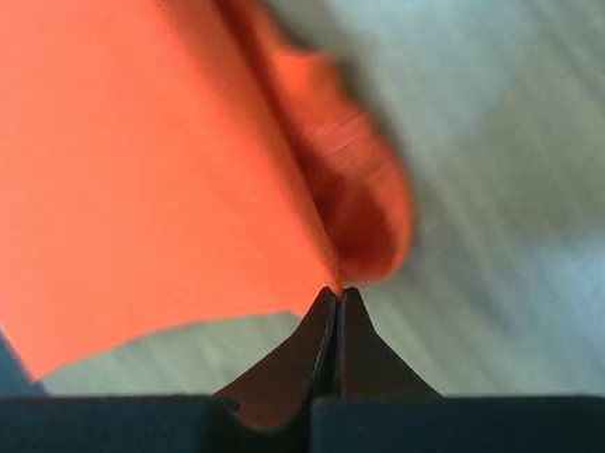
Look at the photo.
- measured depth of pixel 595,323: 5.6 inches
- 3D distance between pixel 595,323 and pixel 482,384: 1.8 inches
- distance camera to pixel 302,111: 6.1 inches
- line length pixel 112,48 to pixel 62,370: 9.3 inches
- depth of pixel 503,87: 5.0 inches
